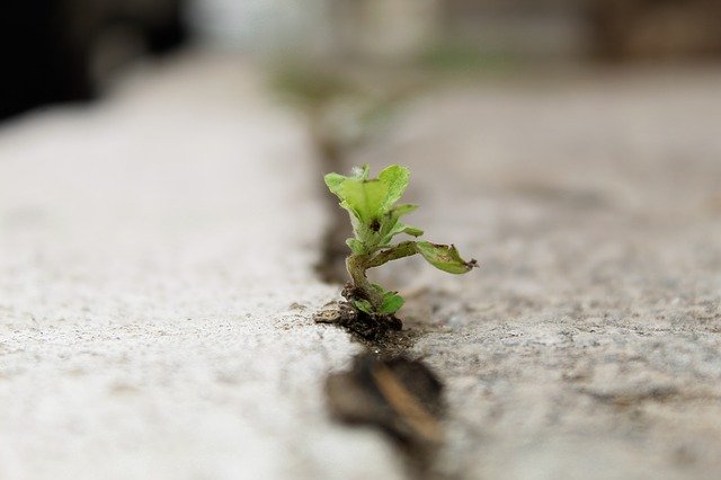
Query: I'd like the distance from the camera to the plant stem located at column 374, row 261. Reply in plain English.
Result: Its depth is about 0.234 m.
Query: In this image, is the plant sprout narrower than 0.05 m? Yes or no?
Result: Yes
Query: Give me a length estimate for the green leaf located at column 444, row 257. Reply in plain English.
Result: It comes to about 0.012 m.
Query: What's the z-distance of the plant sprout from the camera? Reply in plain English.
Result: That's 0.233 m.
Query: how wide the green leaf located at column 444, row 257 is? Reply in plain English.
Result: roughly 0.005 m
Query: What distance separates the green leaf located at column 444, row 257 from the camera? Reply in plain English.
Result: Approximately 0.227 m.
